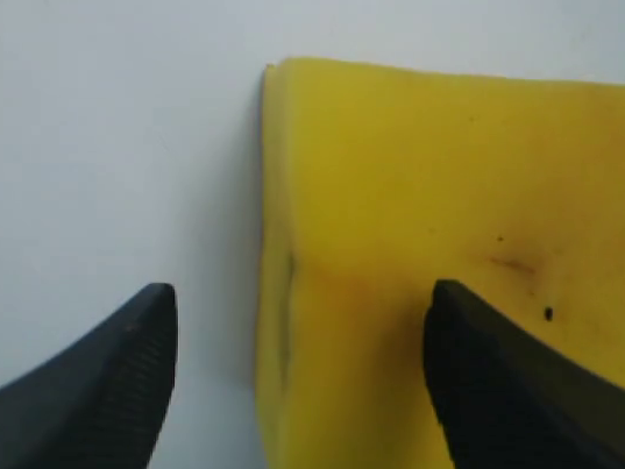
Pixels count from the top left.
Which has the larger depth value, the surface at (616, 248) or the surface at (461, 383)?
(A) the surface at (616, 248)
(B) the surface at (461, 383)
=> A
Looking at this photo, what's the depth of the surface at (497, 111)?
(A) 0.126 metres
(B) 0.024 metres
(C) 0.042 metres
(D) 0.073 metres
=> A
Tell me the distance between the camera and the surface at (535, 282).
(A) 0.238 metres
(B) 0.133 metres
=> B
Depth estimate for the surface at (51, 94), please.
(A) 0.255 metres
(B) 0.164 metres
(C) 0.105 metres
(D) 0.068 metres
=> B
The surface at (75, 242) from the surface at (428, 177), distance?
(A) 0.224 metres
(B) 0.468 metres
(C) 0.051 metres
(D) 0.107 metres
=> D
